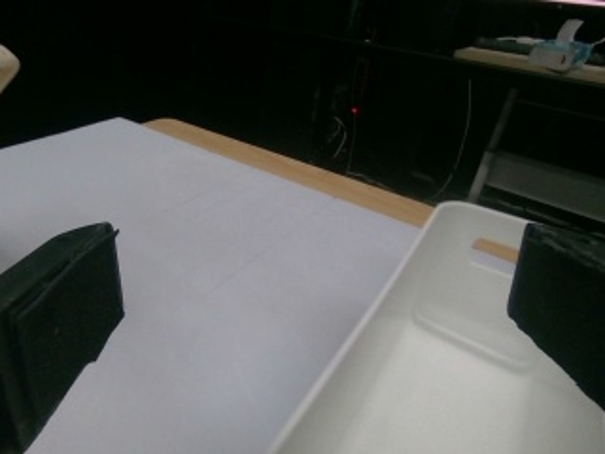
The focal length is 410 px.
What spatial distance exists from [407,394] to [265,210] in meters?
0.242

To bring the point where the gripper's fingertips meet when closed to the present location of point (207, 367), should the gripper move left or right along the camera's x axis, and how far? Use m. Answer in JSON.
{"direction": "left", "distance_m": 0.065}

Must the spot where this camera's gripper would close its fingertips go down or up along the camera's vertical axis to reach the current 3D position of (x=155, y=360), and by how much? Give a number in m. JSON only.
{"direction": "down", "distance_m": 0.081}

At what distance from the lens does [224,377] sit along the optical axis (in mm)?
260

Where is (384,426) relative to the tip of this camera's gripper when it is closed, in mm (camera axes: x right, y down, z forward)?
(45, 110, 130)

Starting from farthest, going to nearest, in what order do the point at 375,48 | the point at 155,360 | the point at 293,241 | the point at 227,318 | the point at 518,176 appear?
1. the point at 518,176
2. the point at 375,48
3. the point at 293,241
4. the point at 227,318
5. the point at 155,360

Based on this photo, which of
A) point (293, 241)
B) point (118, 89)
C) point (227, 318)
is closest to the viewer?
point (227, 318)

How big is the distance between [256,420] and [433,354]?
0.134 metres

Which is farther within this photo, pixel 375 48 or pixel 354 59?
pixel 354 59

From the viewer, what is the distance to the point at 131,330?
282 mm

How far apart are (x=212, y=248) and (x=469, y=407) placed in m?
0.237

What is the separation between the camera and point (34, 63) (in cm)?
112.4

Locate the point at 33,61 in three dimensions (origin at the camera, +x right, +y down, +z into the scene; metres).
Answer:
(-0.764, -0.469, 1.116)

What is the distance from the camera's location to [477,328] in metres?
0.306

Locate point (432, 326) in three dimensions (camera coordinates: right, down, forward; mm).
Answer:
(97, 75, 314)

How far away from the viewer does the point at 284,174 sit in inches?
22.01

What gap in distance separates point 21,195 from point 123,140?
0.585ft

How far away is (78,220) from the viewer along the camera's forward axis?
0.390 meters

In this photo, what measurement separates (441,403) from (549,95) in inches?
61.22

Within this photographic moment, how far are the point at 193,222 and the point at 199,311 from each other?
5.05 inches

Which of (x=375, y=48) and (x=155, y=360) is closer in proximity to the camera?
(x=155, y=360)

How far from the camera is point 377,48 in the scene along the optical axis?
1.115m

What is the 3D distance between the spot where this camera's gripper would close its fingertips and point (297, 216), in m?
0.329

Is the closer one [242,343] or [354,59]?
[242,343]

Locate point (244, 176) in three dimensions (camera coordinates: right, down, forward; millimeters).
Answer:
(-72, -62, 508)

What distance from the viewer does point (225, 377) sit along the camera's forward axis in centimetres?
26.0

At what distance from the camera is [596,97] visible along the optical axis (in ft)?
3.041
